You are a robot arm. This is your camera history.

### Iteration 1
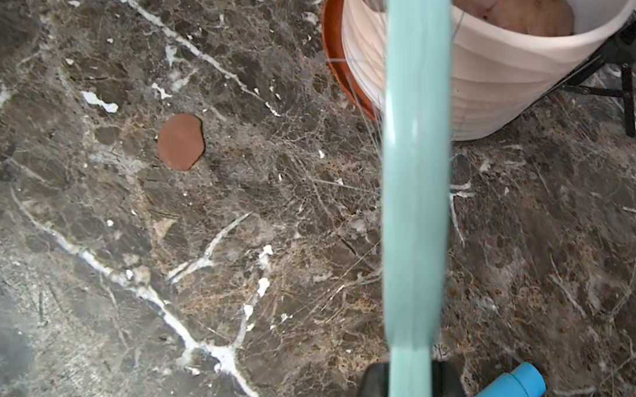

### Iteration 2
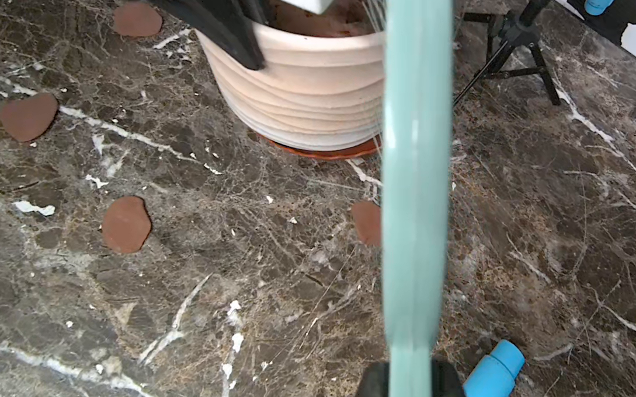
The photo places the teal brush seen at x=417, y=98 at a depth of 5.7 cm.
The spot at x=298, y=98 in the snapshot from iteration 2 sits 27.7 cm from the camera.
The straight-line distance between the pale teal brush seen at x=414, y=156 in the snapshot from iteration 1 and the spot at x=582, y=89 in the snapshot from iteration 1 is 44.7 cm.
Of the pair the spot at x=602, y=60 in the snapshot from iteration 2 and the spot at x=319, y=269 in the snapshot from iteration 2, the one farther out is the spot at x=602, y=60 in the snapshot from iteration 2.
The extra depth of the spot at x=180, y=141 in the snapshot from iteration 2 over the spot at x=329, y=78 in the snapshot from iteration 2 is 14.7 cm.
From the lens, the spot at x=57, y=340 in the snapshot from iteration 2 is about 35.1 cm away.
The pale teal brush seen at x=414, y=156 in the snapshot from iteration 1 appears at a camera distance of 5.9 cm.
